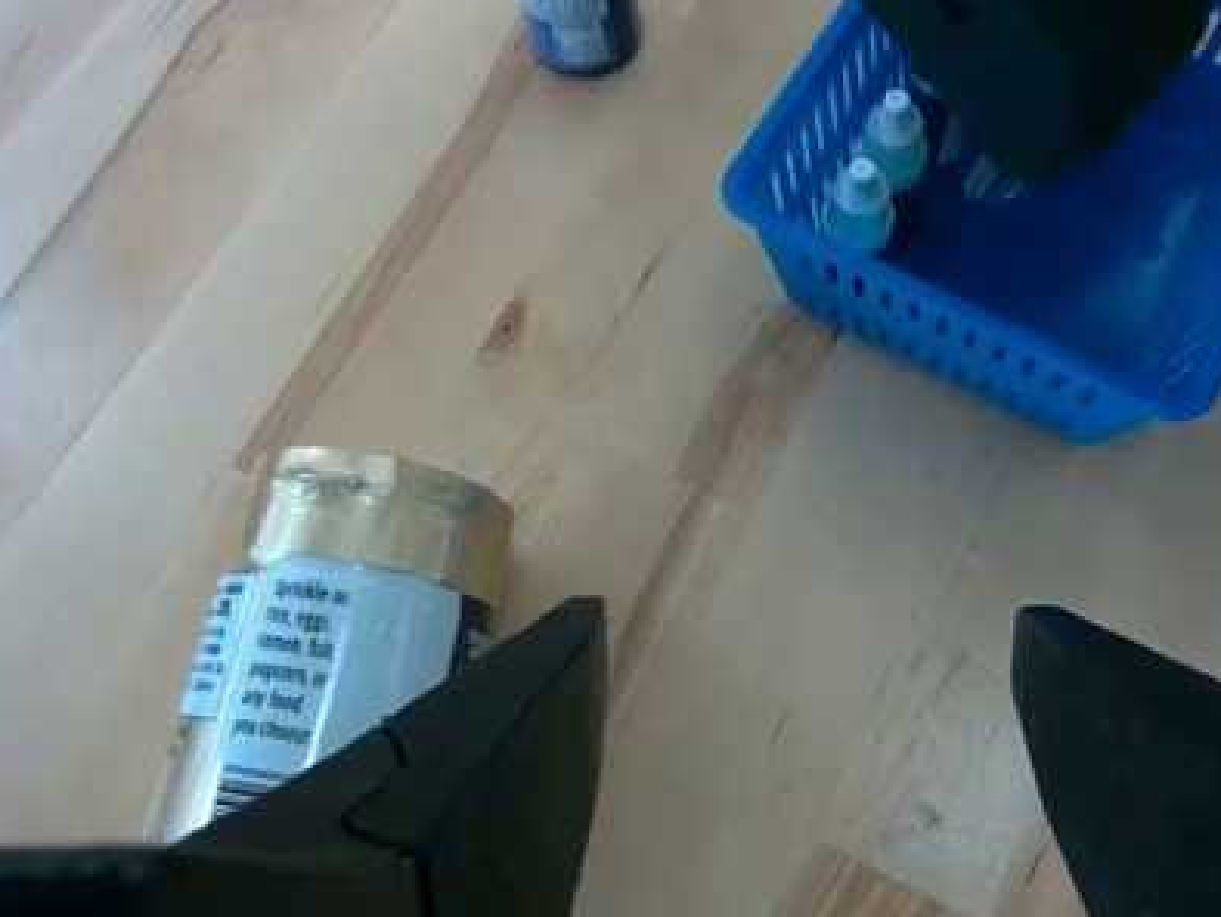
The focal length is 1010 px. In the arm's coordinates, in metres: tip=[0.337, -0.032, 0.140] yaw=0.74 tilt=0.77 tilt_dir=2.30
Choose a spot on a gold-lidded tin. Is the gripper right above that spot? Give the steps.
Gold-lidded tin: at (351, 611)
Going straight down, the gripper lands at: (758, 789)
Error right in the picture ≈ -0.080 m
Error up in the picture ≈ 0.026 m
Picture right, in the arm's axes = (cos(yaw), sin(yaw)) = (cos(0.74), sin(0.74)) = (0.738, 0.674)
Picture up, in the arm's axes = (-sin(yaw), cos(yaw)) = (-0.674, 0.738)
Move = error right × picture right + error up × picture up = -0.080 × (0.738, 0.674) + 0.026 × (-0.674, 0.738) = (-0.077, -0.035) m
New position = tip + move = (0.337, -0.032) + (-0.077, -0.035) = (0.260, -0.067) m
Distance to move = √((-0.077)² + (-0.035)²) = 0.085 m
Lined up (within 0.02 m)? 0.085 ≥ 0.02, so no
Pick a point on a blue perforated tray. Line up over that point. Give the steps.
Blue perforated tray: at (1067, 292)
Going straight down, the gripper lands at: (758, 789)
Error right in the picture ≈ 0.084 m
Error up in the picture ≈ 0.126 m
Picture right, in the arm's axes = (cos(yaw), sin(yaw)) = (cos(0.74), sin(0.74)) = (0.738, 0.674)
Picture up, in the arm's axes = (-sin(yaw), cos(yaw)) = (-0.674, 0.738)
Move = error right × picture right + error up × picture up = 0.084 × (0.738, 0.674) + 0.126 × (-0.674, 0.738) = (-0.023, 0.150) m
New position = tip + move = (0.337, -0.032) + (-0.023, 0.150) = (0.314, 0.118) m
Distance to move = √((-0.023)² + 0.150²) = 0.152 m
Already lined up (within 0.02 m)? 0.152 ≥ 0.02, so no
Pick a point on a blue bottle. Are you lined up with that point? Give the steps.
Blue bottle: at (605, 13)
Going straight down, the gripper lands at: (758, 789)
Error right in the picture ≈ -0.043 m
Error up in the picture ≈ 0.207 m
Picture right, in the arm's axes = (cos(yaw), sin(yaw)) = (cos(0.74), sin(0.74)) = (0.738, 0.674)
Picture up, in the arm's axes = (-sin(yaw), cos(yaw)) = (-0.674, 0.738)
Move = error right × picture right + error up × picture up = -0.043 × (0.738, 0.674) + 0.207 × (-0.674, 0.738) = (-0.171, 0.124) m
New position = tip + move = (0.337, -0.032) + (-0.171, 0.124) = (0.166, 0.092) m
Distance to move = √((-0.171)² + 0.124²) = 0.211 m
Lined up (within 0.02 m)? 0.211 ≥ 0.02, so no
